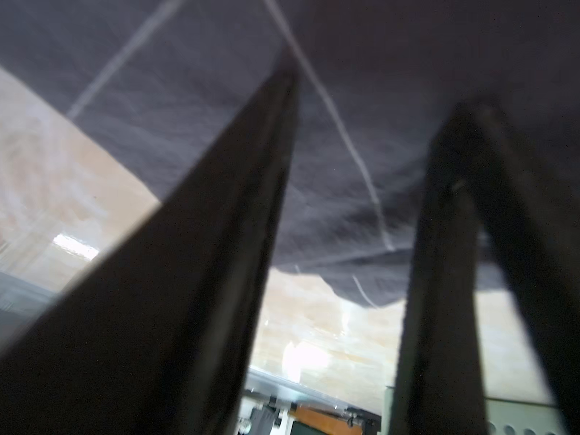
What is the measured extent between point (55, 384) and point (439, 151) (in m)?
0.100

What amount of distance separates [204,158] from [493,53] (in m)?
0.078

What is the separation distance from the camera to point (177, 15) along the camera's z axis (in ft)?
0.220

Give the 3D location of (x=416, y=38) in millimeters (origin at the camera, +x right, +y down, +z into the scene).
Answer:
(33, -44, 63)

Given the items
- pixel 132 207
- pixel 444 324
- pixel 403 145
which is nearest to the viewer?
pixel 444 324

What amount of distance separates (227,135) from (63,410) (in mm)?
54

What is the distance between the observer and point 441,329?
2.45 inches

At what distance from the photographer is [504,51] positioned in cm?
6.0

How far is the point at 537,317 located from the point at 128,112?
129 millimetres

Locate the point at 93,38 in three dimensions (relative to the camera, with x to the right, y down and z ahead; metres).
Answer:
(-0.059, -0.050, 0.073)

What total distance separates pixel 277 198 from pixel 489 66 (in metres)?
0.066

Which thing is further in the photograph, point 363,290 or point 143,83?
point 363,290

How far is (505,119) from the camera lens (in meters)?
0.062

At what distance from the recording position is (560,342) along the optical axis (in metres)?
0.046

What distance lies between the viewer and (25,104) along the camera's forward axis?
3.80 inches

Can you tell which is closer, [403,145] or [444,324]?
[444,324]

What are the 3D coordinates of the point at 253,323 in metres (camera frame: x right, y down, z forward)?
(-0.011, 0.030, 0.073)

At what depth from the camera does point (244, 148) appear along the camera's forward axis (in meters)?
0.061

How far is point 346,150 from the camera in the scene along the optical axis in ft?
0.298

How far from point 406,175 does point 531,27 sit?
0.046 meters

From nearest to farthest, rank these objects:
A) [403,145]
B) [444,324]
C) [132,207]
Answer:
[444,324] < [403,145] < [132,207]

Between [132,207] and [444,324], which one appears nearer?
[444,324]

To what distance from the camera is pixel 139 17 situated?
68 millimetres
